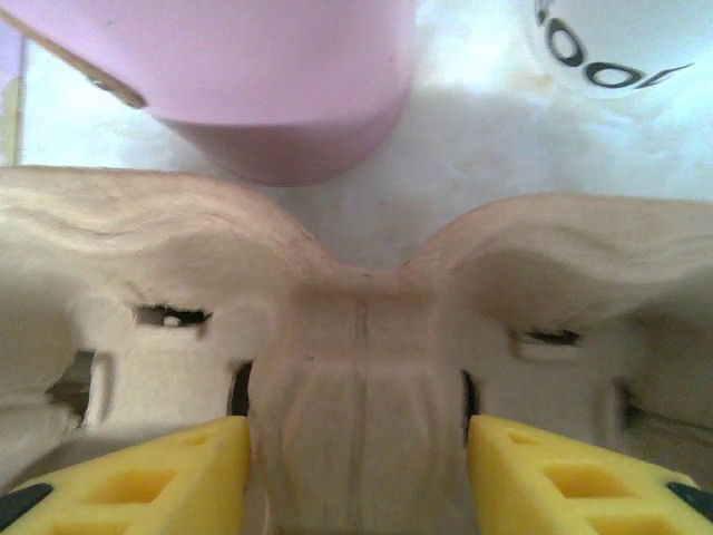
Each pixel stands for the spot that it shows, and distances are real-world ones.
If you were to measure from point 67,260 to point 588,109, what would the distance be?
0.193 metres

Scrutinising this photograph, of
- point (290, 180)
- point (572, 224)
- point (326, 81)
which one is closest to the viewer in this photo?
point (572, 224)

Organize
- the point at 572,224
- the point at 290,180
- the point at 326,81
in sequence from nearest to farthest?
the point at 572,224
the point at 326,81
the point at 290,180

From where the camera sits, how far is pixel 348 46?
0.103 metres

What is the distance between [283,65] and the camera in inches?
3.79

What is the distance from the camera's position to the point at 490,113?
18.3 centimetres

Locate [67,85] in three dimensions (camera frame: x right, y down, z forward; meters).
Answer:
(-0.130, -0.084, 0.194)

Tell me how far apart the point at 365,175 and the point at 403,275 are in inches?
4.11

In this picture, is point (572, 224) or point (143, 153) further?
point (143, 153)

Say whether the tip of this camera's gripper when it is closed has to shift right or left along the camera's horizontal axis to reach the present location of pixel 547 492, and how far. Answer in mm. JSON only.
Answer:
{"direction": "right", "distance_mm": 27}

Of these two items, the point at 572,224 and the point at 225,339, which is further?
the point at 225,339

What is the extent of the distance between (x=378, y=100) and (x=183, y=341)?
0.318 feet

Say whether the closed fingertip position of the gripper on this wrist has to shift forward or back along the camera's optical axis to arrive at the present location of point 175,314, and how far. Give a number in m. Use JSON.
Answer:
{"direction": "forward", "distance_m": 0.031}

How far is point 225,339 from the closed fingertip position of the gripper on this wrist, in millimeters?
50

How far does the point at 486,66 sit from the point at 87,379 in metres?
0.185

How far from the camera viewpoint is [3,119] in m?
0.195

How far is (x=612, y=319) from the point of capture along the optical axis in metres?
0.111

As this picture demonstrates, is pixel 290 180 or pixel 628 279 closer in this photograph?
pixel 628 279

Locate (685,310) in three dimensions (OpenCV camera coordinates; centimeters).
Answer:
(8.0, 0.9, 10.5)

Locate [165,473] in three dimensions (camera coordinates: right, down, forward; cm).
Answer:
(-3.1, 3.2, 6.9)

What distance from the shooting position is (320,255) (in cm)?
9.0

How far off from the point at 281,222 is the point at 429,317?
3.6cm

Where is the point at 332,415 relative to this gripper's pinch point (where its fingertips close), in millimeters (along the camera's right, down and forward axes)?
(-5, -7, -5)

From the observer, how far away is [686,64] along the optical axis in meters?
0.147

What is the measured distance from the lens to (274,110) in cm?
11.6

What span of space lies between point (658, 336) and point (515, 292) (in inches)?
1.86

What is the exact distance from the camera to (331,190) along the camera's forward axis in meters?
0.186
